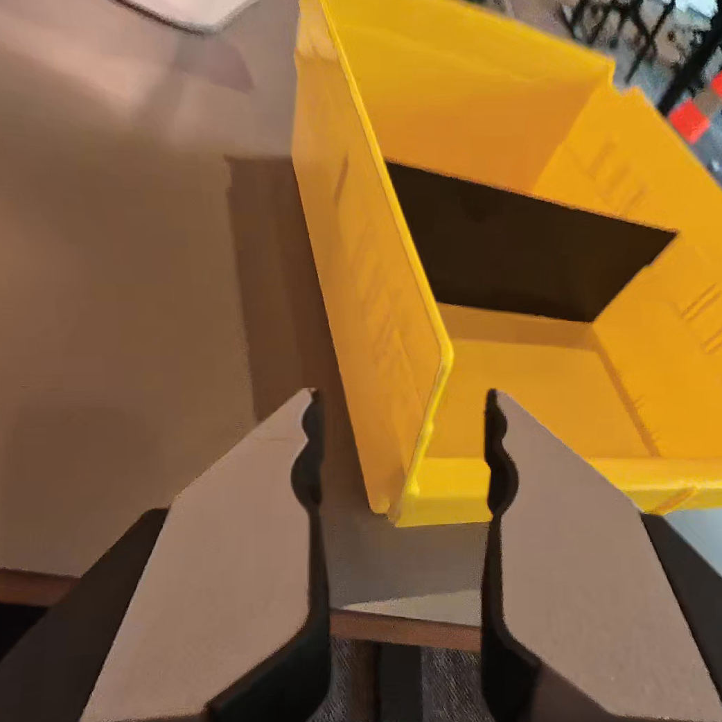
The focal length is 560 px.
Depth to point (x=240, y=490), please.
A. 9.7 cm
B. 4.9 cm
A
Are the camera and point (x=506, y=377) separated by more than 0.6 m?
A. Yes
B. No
B
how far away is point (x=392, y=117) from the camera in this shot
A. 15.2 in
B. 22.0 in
A
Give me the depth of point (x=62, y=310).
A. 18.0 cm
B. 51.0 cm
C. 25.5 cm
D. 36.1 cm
C
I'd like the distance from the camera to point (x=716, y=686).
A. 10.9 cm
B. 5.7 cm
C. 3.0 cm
B
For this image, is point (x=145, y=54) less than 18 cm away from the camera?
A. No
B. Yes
A
